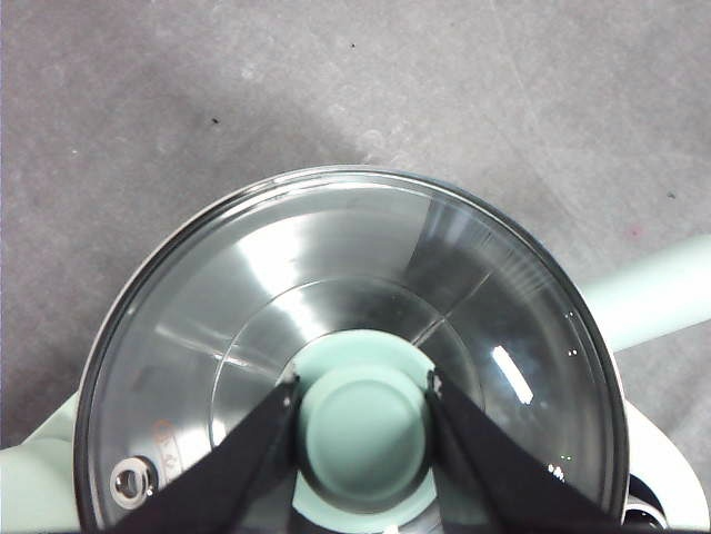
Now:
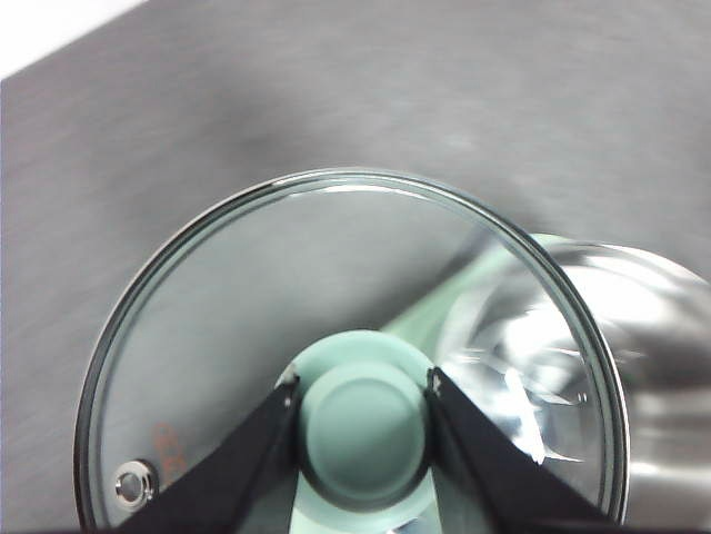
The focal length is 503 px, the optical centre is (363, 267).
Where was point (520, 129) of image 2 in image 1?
[320, 44]
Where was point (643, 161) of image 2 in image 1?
[477, 64]
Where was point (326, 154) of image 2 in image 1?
[64, 112]
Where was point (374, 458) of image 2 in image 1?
moved
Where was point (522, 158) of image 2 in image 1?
[327, 81]
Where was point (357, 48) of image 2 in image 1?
out of view
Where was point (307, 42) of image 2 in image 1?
out of view
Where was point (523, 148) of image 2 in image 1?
[327, 68]
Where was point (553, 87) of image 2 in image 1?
out of view
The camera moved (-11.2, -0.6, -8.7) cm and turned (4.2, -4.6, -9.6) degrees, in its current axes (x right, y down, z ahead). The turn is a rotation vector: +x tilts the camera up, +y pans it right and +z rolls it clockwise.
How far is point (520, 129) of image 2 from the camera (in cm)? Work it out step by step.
Match in image 1: (320, 44)
Lens distortion: small
Corrected for the turn = (320, 44) rotated by (-4.2, 4.6, 9.6) degrees = (395, 86)
Shift in x = 395 - 520 = -125 px
Pixels from centre = 395 - 363 = 32 px
Depth = (focal length · move right - pixels from centre · move ahead) / shift = (503 · (-11.2) - 32 · (-8.7)) / (-125) = (-5633.6 - (-278.4)) / (-125) = -5355.2 / (-125) = 42.8 cm
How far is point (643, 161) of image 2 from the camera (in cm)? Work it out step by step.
Match in image 1: (477, 64)
Lens distortion: small
Corrected for the turn = (477, 64) rotated by (-4.2, 4.6, 9.6) degrees = (546, 126)
Shift in x = 546 - 643 = -97 px
Pixels from centre = 546 - 363 = 183 px
Depth = (focal length · move right - pixels from centre · move ahead) / shift = (503 · (-11.2) - 183 · (-8.7)) / (-97) = (-5633.6 - (-1592.1)) / (-97) = -4041.5 / (-97) = 41.7 cm
